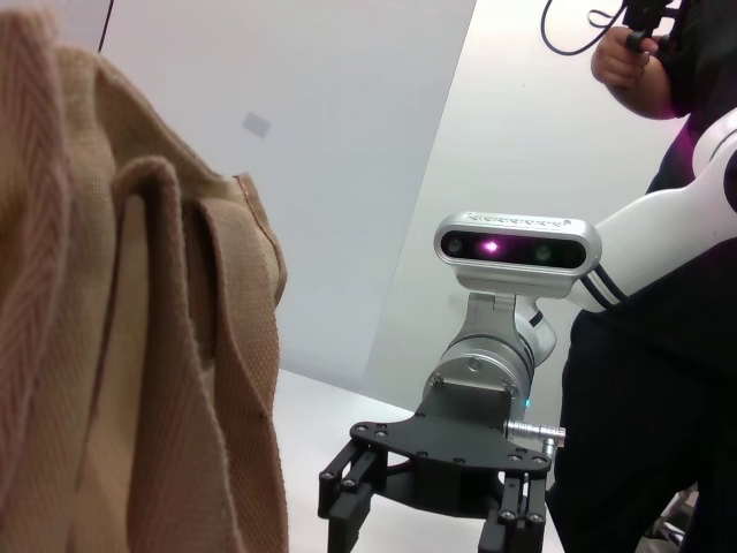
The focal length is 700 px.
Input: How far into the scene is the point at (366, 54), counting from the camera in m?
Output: 0.931 m.
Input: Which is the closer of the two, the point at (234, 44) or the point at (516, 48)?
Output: Closer: the point at (234, 44)
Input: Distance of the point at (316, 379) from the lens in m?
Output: 1.011 m, roughly.
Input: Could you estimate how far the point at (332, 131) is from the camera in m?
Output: Around 0.950 m.
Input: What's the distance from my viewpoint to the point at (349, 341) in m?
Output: 0.999 m.
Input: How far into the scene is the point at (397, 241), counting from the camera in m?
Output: 0.972 m or so.
